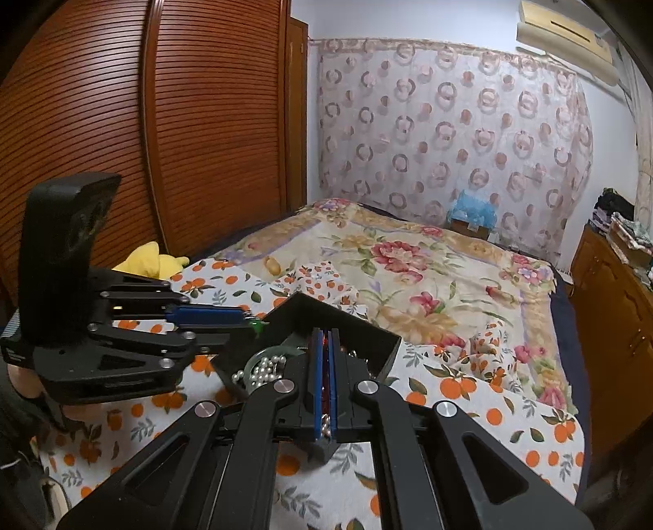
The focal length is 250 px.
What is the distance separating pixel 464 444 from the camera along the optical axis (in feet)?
0.176

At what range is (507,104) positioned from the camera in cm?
111.2

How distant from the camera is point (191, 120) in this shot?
719mm

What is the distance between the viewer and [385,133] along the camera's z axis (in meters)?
1.737

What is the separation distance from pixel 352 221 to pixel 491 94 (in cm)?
145.5

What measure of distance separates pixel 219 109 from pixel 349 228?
2.765ft

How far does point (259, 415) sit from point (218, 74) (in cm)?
114.4

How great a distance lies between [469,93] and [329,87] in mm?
1166

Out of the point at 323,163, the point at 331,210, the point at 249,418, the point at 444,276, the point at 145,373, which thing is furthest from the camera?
the point at 323,163

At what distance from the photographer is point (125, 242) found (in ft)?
2.288

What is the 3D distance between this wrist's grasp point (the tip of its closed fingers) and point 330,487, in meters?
0.143

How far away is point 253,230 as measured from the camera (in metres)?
1.077

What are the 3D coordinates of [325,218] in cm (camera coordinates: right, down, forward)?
(0.1, -29.1, 128.3)

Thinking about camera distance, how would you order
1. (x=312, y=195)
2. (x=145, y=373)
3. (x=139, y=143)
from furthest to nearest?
(x=312, y=195) > (x=139, y=143) > (x=145, y=373)

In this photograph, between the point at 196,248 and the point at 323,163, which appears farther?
the point at 323,163

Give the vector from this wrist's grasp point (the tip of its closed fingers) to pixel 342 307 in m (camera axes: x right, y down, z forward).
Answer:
(0.045, 0.051, 0.538)

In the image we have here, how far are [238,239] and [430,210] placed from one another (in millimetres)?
1529

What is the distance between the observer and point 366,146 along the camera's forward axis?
1874 mm

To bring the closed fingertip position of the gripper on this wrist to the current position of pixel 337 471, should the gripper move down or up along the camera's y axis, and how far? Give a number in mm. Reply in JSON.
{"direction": "down", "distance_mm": 132}

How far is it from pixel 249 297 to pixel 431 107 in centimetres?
190.7

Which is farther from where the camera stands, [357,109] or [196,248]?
[357,109]

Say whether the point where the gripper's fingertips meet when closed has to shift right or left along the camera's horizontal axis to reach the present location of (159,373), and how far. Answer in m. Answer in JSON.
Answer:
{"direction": "left", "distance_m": 0.081}

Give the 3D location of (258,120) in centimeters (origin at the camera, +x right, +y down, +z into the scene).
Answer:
(-31.7, -73.1, 99.4)

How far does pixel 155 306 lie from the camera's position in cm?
15.1

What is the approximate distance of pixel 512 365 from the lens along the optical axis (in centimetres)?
42.5

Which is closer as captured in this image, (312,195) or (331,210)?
(331,210)

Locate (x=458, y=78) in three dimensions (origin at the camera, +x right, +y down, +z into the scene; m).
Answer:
(0.965, -1.432, 1.207)
